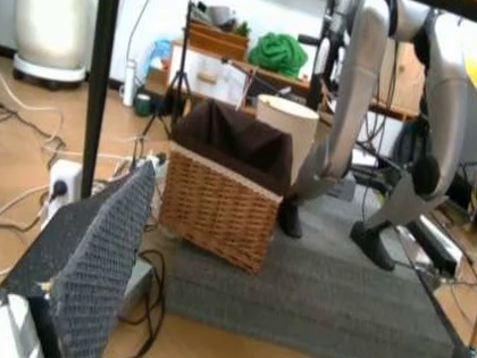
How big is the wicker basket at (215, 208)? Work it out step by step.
Physical size ≈ 28.6 cm
Edge pixels: (166, 184), (269, 235)
Apparent size = √((269 − 166)² + (235 − 184)²) = 115 px
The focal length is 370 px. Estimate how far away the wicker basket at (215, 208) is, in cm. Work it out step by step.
Depth = focal length × physical size / apparent size = 370 × 28.6 / 115 = 92.0 cm
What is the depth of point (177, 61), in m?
2.215
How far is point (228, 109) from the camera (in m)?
1.275
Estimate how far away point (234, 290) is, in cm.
93.1
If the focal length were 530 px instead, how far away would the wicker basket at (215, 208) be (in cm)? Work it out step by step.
Depth = focal length × physical size / apparent size = 530 × 28.6 / 115 = 131.8 cm
